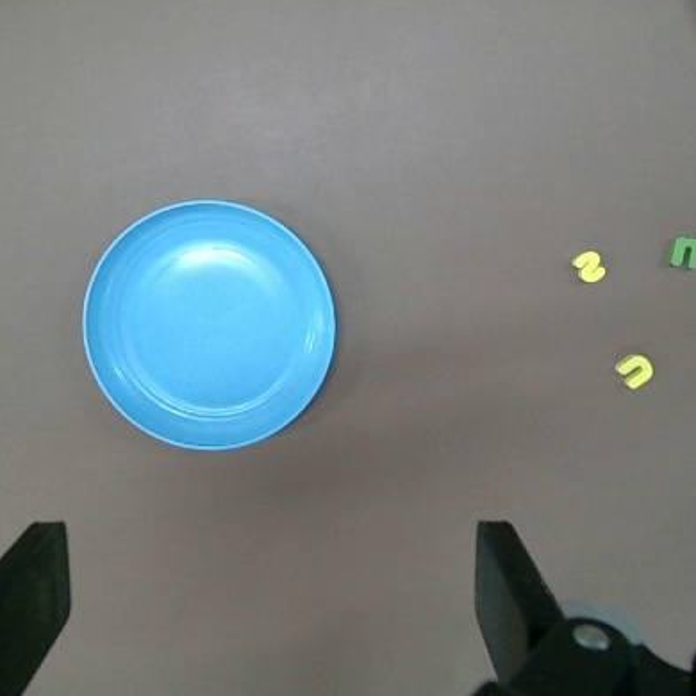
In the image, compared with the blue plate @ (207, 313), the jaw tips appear lower.
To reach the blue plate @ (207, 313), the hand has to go left.
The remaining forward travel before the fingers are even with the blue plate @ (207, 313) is 15.6 inches.
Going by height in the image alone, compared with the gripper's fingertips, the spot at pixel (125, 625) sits lower.
